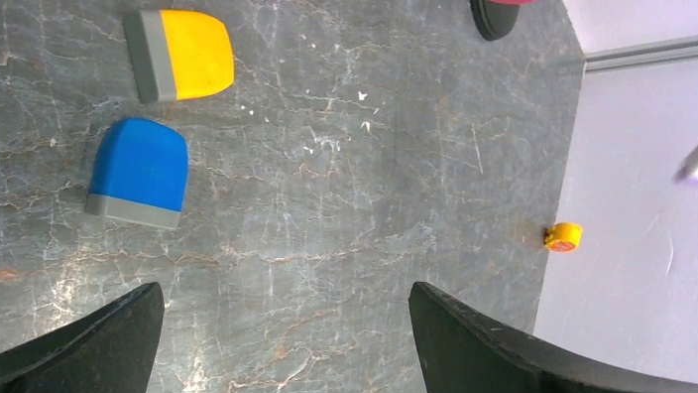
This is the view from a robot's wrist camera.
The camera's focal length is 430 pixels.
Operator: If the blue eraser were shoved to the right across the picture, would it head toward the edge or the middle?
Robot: The middle
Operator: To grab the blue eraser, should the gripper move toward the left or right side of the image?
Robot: Left
